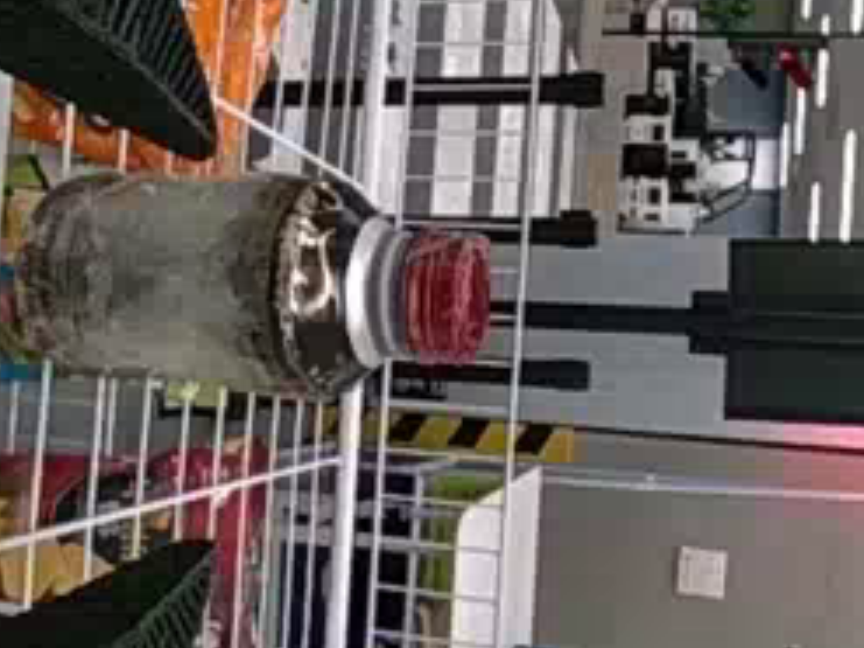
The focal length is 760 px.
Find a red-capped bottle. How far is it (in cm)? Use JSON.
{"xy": [197, 281], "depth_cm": 20.1}
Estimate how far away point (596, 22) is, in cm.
671.7
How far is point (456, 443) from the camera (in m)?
2.18
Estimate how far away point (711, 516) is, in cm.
199.8
